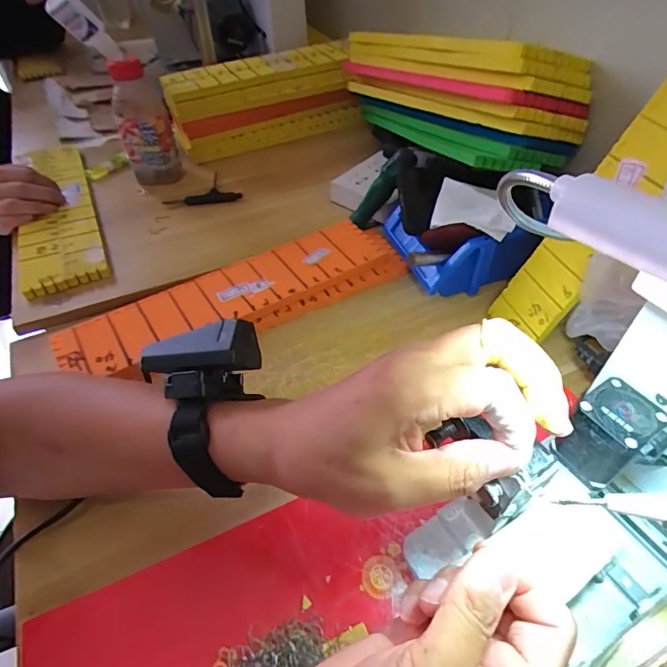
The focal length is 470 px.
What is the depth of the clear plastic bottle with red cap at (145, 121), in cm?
65.2
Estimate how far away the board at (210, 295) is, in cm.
49.9
